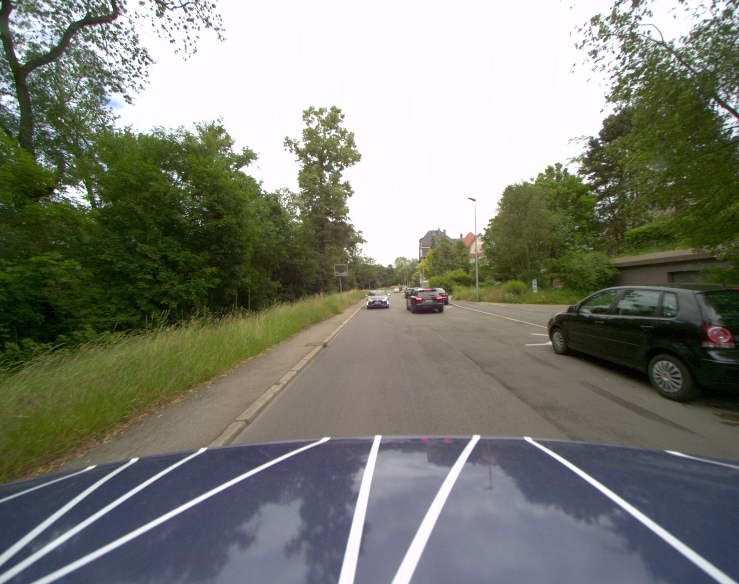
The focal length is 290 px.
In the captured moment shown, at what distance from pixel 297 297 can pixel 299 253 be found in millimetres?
5867

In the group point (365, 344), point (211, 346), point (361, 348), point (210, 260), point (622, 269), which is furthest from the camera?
point (622, 269)

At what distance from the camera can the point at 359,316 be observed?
17714 mm

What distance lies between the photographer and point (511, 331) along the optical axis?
31.4 ft

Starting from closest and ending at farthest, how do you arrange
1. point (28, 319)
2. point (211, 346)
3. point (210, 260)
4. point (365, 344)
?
point (211, 346) → point (365, 344) → point (28, 319) → point (210, 260)

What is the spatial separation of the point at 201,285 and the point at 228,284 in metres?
4.34

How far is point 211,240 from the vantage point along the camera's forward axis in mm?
17498

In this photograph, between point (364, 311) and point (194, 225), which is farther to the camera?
point (364, 311)

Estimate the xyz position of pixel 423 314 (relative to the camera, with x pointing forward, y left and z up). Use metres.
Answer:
(16.34, -3.09, -1.27)

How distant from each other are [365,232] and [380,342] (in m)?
59.9

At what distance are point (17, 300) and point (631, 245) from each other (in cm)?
3397

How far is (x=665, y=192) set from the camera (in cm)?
783

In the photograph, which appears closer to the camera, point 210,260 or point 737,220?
point 737,220

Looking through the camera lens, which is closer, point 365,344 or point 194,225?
point 365,344

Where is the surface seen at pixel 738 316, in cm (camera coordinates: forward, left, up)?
(342, -454, -30)

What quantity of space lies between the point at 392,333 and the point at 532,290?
16.0 m

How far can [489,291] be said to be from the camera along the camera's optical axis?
1031 inches

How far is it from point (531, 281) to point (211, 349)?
23.3 meters

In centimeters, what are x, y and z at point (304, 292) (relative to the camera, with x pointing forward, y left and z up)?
(3805, 832, -2)

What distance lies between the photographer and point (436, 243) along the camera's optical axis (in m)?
57.9

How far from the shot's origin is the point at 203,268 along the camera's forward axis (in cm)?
1681

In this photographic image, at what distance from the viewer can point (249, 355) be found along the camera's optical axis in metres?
7.04

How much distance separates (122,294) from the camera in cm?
1388
